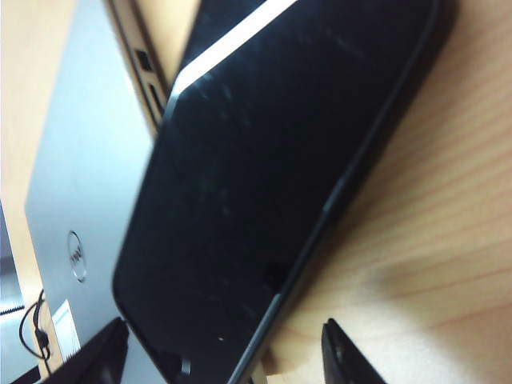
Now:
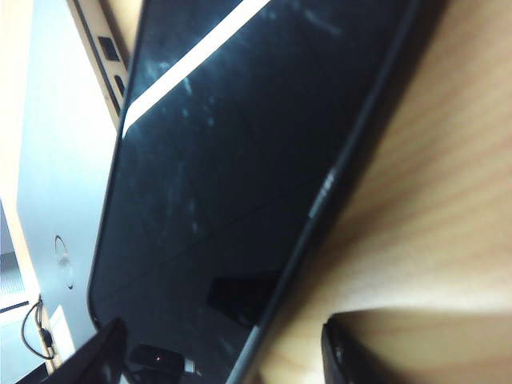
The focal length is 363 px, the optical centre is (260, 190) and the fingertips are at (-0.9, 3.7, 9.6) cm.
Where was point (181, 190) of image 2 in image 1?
[214, 180]
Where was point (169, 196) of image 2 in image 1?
[202, 185]
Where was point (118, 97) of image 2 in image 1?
[150, 102]
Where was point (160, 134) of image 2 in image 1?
[197, 132]
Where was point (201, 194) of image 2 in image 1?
[231, 185]
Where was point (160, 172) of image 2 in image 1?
[195, 166]
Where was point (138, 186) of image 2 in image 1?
[174, 178]
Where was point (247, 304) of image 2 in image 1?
[271, 273]
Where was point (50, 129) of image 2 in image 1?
[76, 131]
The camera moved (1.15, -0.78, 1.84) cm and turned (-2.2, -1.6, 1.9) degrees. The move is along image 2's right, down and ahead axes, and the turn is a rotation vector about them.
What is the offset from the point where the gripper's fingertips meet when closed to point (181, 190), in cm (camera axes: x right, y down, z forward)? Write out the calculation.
In image 1: (214, 180)
Lens distortion: small
Without the rotation = (214, 180) rotated by (2.2, 1.6, -1.9) degrees = (224, 167)
Parallax in x = 224 - 181 = 43 px
Pixels from centre = 224 - 260 = -36 px
Depth = (focal length * move right - pixels from centre * move ahead) / parallax = (363 * 1.15 - (-36) * 1.84) / 43 = (417.45 - (-66.24)) / 43 = 483.69 / 43 = 11.2 cm
Right of the camera = (x - centre x) * depth / focal length = (181 - 260) * 11.2 / 363 = -2.4 cm
Down from the camera = (y - centre y) * depth / focal length = (190 - 190) * 11.2 / 363 = 0.0 cm
From the fingertips = (right, down, depth) - fingertips = (-2.4, 0.0, 11.2) - (-0.9, 3.7, 9.6) = (-1.5, -3.7, 1.6) cm
Between the fingers? no
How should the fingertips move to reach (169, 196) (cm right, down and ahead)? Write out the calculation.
In image 1: (202, 185)
Lens distortion: small
Without the rotation = (202, 185) rotated by (2.2, 1.6, -1.9) degrees = (212, 173)
Parallax in x = 212 - 169 = 43 px
Pixels from centre = 212 - 260 = -48 px
Depth = (focal length * move right - pixels from centre * move ahead) / parallax = (363 * 1.15 - (-48) * 1.84) / 43 = (417.45 - (-88.32)) / 43 = 505.77 / 43 = 11.8 cm
Right of the camera = (x - centre x) * depth / focal length = (169 - 260) * 11.8 / 363 = -3.0 cm
Down from the camera = (y - centre y) * depth / focal length = (196 - 190) * 11.8 / 363 = 0.2 cm
From the fingertips = (right, down, depth) - fingertips = (-3.0, 0.2, 11.8) - (-0.9, 3.7, 9.6) = (-2.1, -3.5, 2.2) cm
Between the fingers? no
